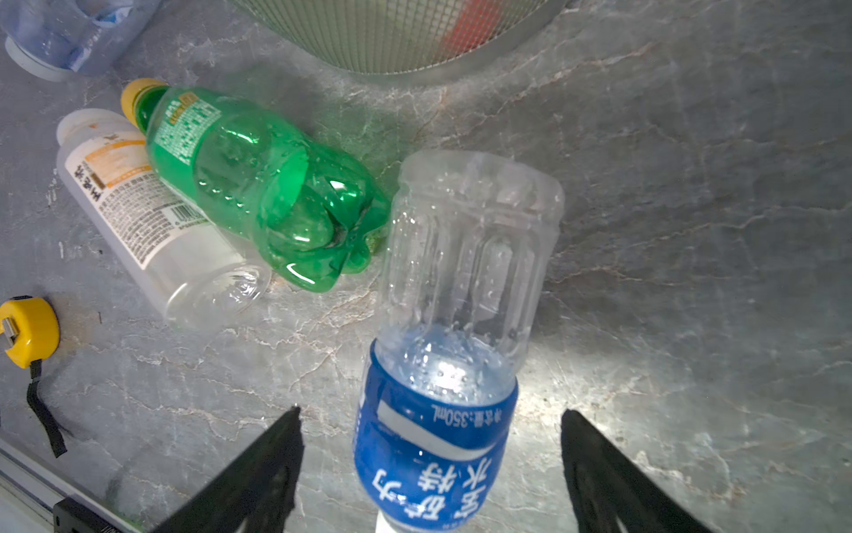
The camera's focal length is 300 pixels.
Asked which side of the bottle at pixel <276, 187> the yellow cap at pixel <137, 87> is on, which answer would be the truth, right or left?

left

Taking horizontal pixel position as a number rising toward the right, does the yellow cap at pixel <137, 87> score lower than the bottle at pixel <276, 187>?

yes

